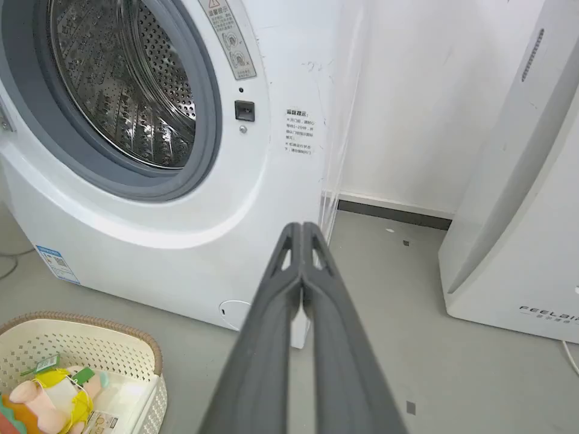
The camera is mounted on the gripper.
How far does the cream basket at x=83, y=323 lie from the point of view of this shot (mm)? 488 millimeters.
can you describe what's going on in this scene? a white front-loading washing machine stands against a white wall on a grey floor, with its metal drum in view. a cream basket of colourful items sits on the floor in front of it, and another white appliance stands off to the right. the dark gripper reaches in from the bottom of the view and doesn't seem to be holding anything.
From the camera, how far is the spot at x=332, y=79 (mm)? Somewhere near 271 millimeters.
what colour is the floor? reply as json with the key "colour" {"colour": "grey"}
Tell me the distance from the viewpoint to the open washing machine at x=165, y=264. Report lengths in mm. Close to 530 millimeters.
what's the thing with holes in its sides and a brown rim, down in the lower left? it's a basket with a few colourful items inside.
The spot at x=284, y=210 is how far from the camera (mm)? It's about 379 millimeters away.
